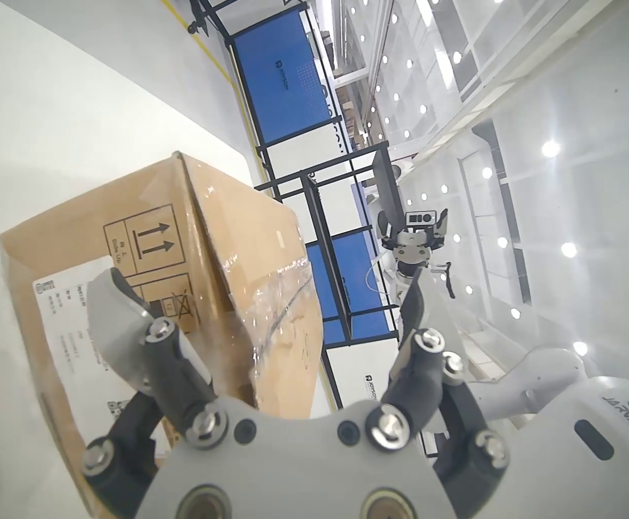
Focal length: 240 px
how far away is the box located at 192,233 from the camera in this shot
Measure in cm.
About 11.8 cm.
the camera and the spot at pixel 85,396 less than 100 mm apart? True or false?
False
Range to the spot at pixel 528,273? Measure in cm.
Depth: 429.5 cm.
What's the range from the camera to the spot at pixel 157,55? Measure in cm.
Its depth is about 146.0 cm.
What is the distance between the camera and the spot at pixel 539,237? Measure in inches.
Estimated at 156.3 in.
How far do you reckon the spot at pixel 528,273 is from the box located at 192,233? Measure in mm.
Just about 5668 mm.
